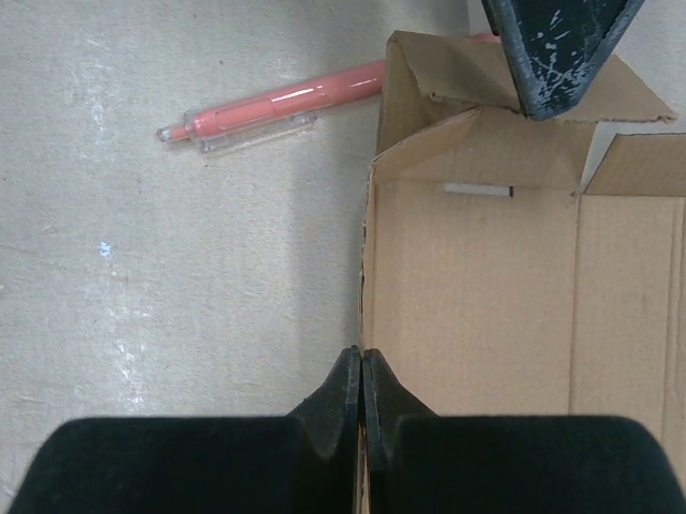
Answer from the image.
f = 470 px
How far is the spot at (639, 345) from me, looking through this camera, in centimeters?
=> Approx. 19.2 centimeters
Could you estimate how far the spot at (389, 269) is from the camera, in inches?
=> Approx. 7.3 inches
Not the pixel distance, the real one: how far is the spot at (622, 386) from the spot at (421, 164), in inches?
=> Approx. 5.1 inches
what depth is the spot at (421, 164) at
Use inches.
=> Approx. 7.0 inches
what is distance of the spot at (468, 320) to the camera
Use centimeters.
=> Approx. 18.9 centimeters
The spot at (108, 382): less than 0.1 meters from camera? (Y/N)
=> N
